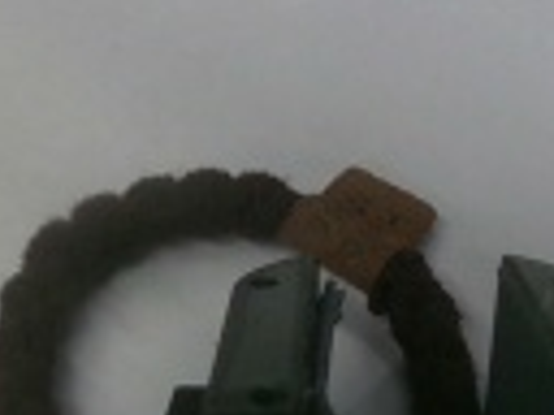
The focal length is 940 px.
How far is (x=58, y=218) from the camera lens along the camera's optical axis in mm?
133

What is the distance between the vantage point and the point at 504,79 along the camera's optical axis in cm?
13.8

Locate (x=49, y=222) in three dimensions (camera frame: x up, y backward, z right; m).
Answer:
(-0.002, -0.133, -0.032)

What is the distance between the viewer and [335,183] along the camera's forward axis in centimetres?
12.8

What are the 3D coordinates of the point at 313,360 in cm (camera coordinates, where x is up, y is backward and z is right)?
(-1.4, -8.4, 0.3)

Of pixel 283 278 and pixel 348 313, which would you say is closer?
pixel 283 278

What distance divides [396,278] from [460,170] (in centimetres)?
2.2

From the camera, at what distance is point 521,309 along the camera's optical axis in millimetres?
86

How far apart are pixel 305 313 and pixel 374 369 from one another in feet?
0.11

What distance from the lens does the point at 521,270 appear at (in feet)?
0.33

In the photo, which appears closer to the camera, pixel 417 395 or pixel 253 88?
pixel 417 395

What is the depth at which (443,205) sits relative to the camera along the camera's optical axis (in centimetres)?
12.8

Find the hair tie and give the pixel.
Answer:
[49,309]

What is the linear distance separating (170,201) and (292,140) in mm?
22

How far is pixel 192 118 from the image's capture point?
140 millimetres

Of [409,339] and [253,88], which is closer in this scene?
[409,339]

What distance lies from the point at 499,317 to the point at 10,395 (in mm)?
59

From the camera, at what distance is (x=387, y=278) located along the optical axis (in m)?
0.12
